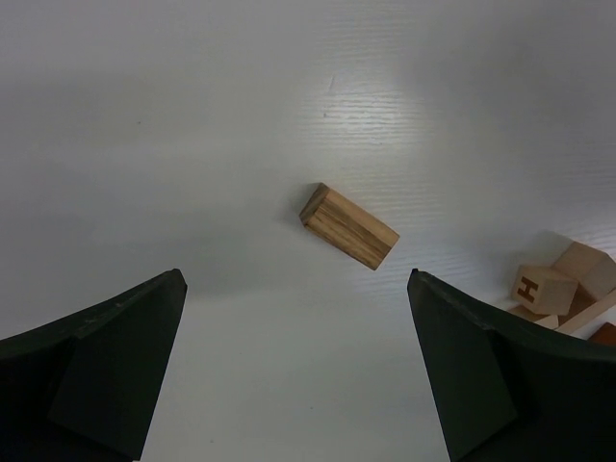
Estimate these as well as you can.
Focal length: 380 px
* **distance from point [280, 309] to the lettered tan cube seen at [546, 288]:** 0.202 m.
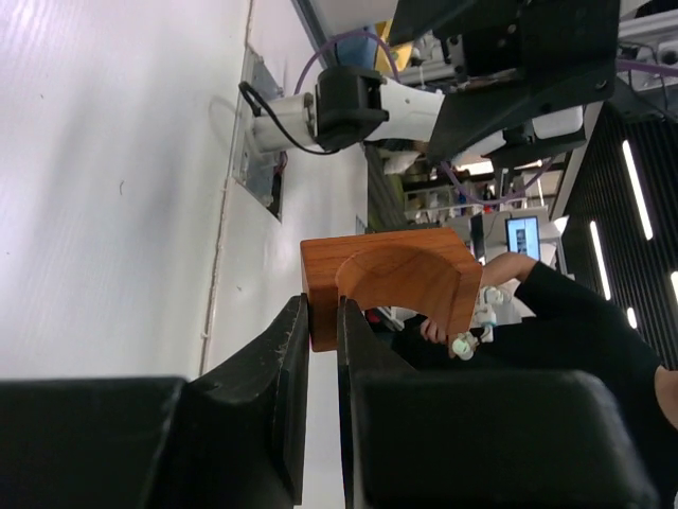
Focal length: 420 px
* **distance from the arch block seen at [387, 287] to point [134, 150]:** 0.280 m.
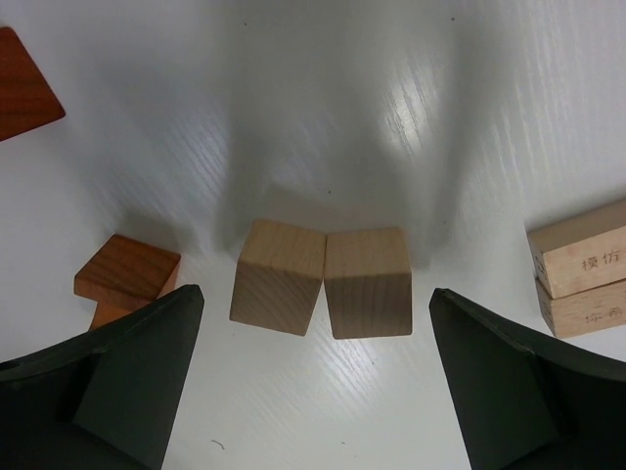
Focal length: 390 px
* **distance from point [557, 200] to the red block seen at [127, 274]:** 0.164 m.
